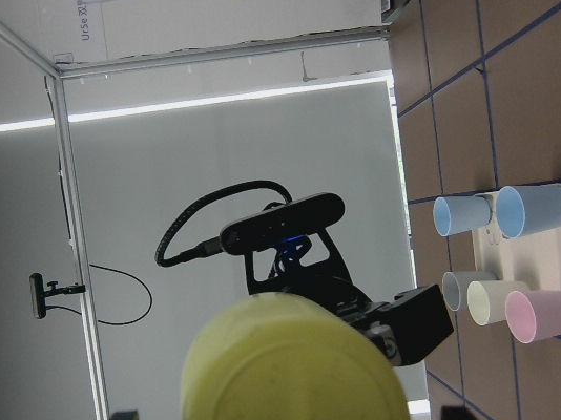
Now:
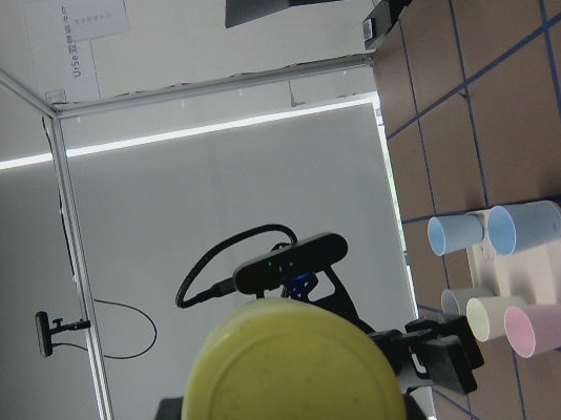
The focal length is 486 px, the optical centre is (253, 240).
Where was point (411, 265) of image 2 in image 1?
[414, 247]
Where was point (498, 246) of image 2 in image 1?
[505, 229]
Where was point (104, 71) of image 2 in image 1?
[112, 34]
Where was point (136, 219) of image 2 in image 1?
[138, 188]
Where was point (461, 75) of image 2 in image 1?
[480, 49]
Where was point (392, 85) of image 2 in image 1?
[407, 60]
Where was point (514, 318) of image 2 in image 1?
[515, 303]
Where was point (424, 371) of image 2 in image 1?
moved
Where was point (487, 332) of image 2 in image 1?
[487, 316]
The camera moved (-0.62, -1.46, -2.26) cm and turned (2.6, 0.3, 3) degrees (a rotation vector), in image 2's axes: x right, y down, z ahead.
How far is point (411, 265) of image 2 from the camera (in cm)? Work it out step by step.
Same point in image 1: (414, 247)
Lens distortion: small
Without the rotation = (414, 247) rotated by (-2.6, -0.3, -3) degrees = (412, 261)
Parallax in y = 261 - 265 = -4 px, too small to triangulate
Depth by eye ≈ 139.0 cm
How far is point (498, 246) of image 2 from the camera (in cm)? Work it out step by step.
Same point in image 1: (505, 229)
Lens distortion: small
Without the rotation = (505, 229) rotated by (-2.6, -0.3, -3) degrees = (501, 238)
Parallax in y = 238 - 246 = -8 px, too small to triangulate
Depth by eye ≈ 75.6 cm
